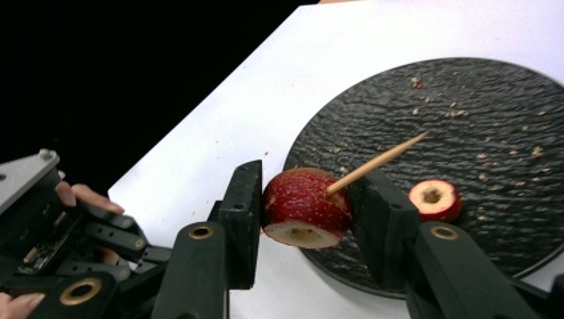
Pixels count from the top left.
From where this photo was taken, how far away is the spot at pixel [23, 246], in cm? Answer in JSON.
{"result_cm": 18.2}
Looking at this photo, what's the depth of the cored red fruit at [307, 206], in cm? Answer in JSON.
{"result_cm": 8.8}
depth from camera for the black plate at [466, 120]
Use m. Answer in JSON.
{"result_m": 0.216}
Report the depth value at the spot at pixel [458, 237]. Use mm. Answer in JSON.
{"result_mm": 63}
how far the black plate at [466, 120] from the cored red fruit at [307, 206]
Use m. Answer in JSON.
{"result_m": 0.188}
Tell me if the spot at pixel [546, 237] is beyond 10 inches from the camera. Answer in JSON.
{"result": false}
